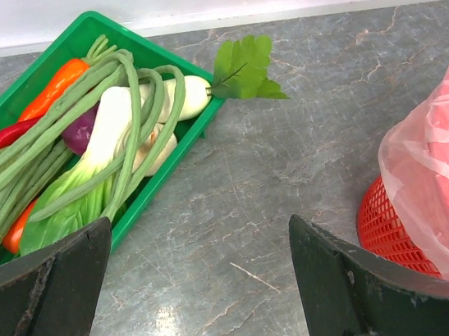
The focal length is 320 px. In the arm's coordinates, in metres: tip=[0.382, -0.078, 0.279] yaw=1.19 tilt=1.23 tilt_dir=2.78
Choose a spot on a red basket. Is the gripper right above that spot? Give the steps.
Red basket: pixel (383, 237)
Going straight down, the gripper lands at: (211, 276)
Offset right in the picture ≈ 0.178 m
Offset up in the picture ≈ 0.031 m
Picture right, in the arm's axes = (cos(yaw), sin(yaw)) = (cos(1.19), sin(1.19)) = (0.372, 0.928)
Picture up, in the arm's axes = (-sin(yaw), cos(yaw)) = (-0.928, 0.372)
Move = offset right * picture right + offset up * picture up = 0.178 * (0.372, 0.928) + 0.031 * (-0.928, 0.372) = (0.037, 0.177) m
New position = tip + move = (0.382, -0.078) + (0.037, 0.177) = (0.419, 0.099) m
Distance to move = sqrt(0.037^2 + 0.177^2) = 0.181 m
Lined up (within 0.02 m)? 0.181 >= 0.02, so no
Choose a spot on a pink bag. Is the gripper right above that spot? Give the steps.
Pink bag: pixel (420, 151)
Going straight down, the gripper lands at: (211, 276)
Offset right in the picture ≈ 0.146 m
Offset up in the picture ≈ 0.062 m
Picture right, in the arm's axes = (cos(yaw), sin(yaw)) = (cos(1.19), sin(1.19)) = (0.372, 0.928)
Picture up, in the arm's axes = (-sin(yaw), cos(yaw)) = (-0.928, 0.372)
Move = offset right * picture right + offset up * picture up = 0.146 * (0.372, 0.928) + 0.062 * (-0.928, 0.372) = (-0.003, 0.159) m
New position = tip + move = (0.382, -0.078) + (-0.003, 0.159) = (0.379, 0.081) m
Distance to move = sqrt((-0.003)^2 + 0.159^2) = 0.159 m
Lined up (within 0.02 m)? 0.159 >= 0.02, so no
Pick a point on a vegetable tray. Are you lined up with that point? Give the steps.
Vegetable tray: pixel (75, 40)
Going straight down, the gripper lands at: (211, 276)
Offset right in the picture ≈ -0.187 m
Offset up in the picture ≈ 0.319 m
Picture right, in the arm's axes = (cos(yaw), sin(yaw)) = (cos(1.19), sin(1.19)) = (0.372, 0.928)
Picture up, in the arm's axes = (-sin(yaw), cos(yaw)) = (-0.928, 0.372)
Move = offset right * picture right + offset up * picture up = -0.187 * (0.372, 0.928) + 0.319 * (-0.928, 0.372) = (-0.366, -0.055) m
New position = tip + move = (0.382, -0.078) + (-0.366, -0.055) = (0.016, -0.133) m
Distance to move = sqrt((-0.366)^2 + (-0.055)^2) = 0.370 m
Lined up (within 0.02 m)? 0.370 >= 0.02, so no
